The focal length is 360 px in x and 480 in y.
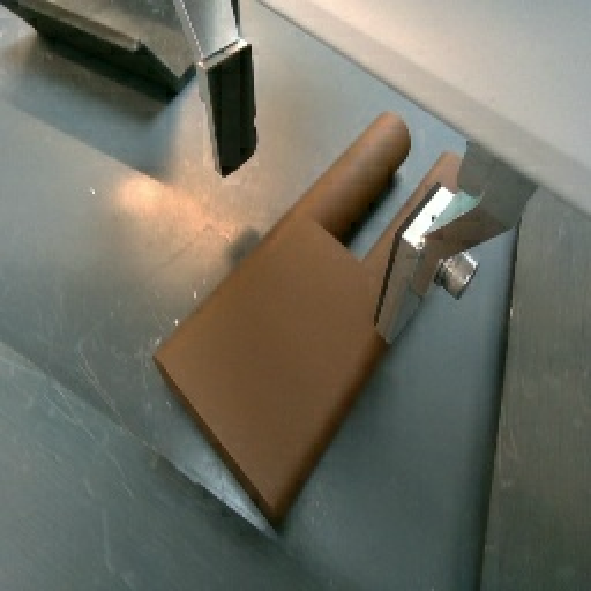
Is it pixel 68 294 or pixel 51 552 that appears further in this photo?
pixel 68 294

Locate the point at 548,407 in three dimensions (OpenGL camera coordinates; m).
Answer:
(0.091, -0.029, -0.125)

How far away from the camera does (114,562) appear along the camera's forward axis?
9.0cm

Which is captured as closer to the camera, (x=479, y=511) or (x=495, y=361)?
(x=479, y=511)

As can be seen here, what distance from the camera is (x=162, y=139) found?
0.207 meters

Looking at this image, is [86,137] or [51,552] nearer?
[51,552]

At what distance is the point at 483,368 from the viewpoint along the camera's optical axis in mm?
154

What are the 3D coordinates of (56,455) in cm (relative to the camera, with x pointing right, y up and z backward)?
(-7.0, -3.6, -10.8)

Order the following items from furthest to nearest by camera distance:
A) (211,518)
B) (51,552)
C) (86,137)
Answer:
(86,137) > (211,518) > (51,552)

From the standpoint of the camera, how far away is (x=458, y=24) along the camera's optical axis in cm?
6.2

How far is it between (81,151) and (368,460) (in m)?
0.193

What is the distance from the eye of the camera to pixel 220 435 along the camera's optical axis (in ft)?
0.372

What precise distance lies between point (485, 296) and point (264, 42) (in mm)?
196

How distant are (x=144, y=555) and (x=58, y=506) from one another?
0.025 metres

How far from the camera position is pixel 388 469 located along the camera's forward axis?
0.440ft

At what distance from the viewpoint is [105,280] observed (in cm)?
16.5

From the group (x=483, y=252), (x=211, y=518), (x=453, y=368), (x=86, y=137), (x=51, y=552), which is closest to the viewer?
(x=51, y=552)

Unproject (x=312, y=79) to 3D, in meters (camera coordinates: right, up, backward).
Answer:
(0.016, 0.108, -0.238)

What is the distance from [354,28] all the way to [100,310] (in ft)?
0.447

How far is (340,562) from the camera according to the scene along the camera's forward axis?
121 millimetres

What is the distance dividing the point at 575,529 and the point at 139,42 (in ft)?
0.768

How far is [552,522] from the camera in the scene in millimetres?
107
